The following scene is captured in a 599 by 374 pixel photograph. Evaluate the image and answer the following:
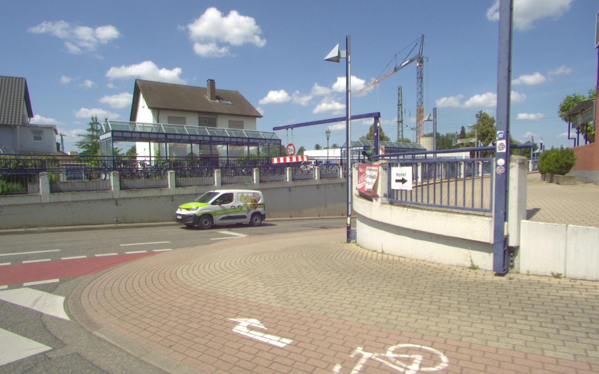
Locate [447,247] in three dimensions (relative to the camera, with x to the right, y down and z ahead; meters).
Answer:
(2.35, 0.92, 5.41)

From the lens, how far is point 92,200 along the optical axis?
1464 cm

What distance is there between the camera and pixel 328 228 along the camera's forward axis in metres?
17.7

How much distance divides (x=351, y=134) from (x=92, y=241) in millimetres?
8662

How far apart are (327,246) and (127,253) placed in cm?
517

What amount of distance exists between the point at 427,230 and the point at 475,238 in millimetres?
802

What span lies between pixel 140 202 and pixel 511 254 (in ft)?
50.6

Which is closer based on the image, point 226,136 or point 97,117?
point 226,136

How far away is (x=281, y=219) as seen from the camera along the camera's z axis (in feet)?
68.9

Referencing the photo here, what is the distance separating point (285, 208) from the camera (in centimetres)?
2187

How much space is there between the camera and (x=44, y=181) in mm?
13448

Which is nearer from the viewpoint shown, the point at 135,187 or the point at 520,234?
the point at 520,234

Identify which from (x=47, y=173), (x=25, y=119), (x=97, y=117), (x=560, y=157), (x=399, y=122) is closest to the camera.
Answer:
(x=560, y=157)

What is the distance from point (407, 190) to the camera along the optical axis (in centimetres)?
620

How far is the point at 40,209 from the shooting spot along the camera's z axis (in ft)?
44.3

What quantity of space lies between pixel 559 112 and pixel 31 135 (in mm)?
41943

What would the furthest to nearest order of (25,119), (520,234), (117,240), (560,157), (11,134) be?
(25,119)
(11,134)
(560,157)
(117,240)
(520,234)

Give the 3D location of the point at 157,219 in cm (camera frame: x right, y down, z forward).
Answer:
(-696, 156, 1649)

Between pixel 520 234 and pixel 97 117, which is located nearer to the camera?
pixel 520 234

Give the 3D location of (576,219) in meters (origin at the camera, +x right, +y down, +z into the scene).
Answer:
(4.67, 0.52, 5.77)

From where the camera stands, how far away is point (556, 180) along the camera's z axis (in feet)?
40.2

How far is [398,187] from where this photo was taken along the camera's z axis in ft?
21.2

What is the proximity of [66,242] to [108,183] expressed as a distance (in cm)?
531
